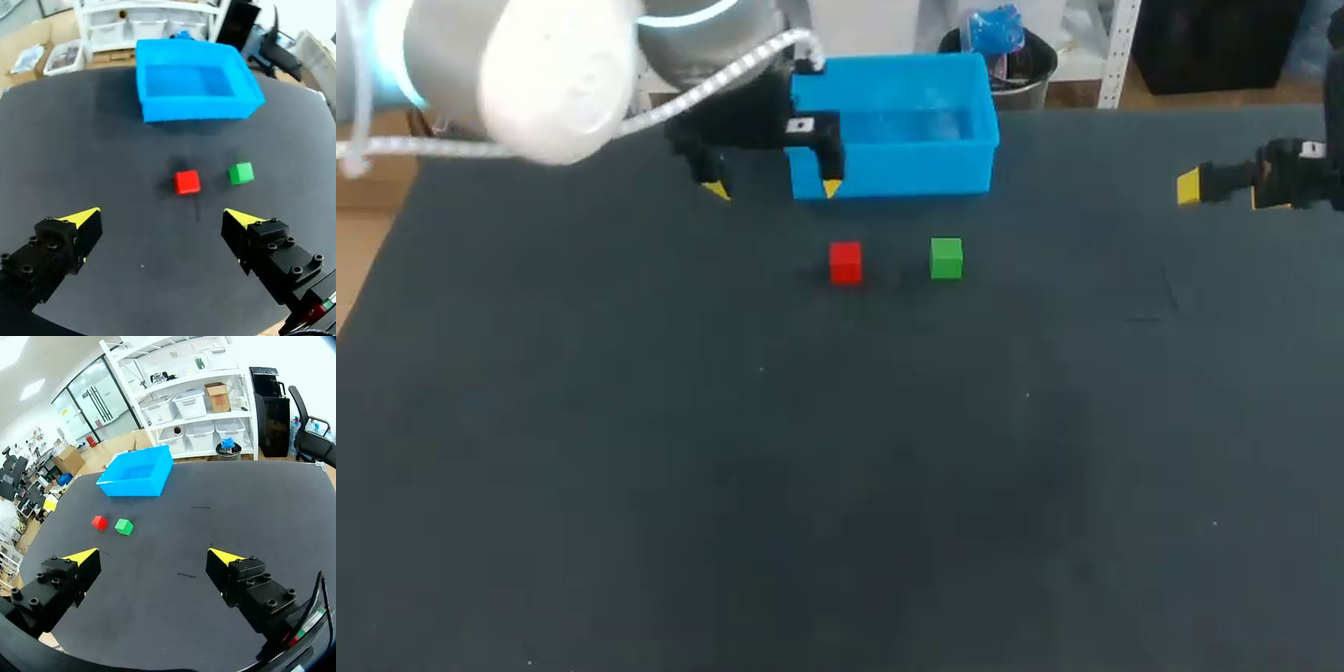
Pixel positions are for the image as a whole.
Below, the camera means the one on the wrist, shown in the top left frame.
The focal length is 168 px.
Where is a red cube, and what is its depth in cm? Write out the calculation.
Pixel: (187, 182)
Opposite edges: (174, 184), (199, 181)
Apparent size = √((199 − 174)² + (184 − 181)²) = 25 px
Physical size ≈ 3.8 cm
Distance = focal length × physical size ÷ apparent size = 168 × 3.8 ÷ 25 = 25.5 cm
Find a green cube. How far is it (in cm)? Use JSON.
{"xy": [241, 173], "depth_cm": 25.2}
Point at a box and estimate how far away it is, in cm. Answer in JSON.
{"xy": [193, 81], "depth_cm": 34.6}
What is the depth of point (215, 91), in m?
0.34
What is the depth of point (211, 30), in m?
1.16
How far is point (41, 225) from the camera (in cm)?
6.4
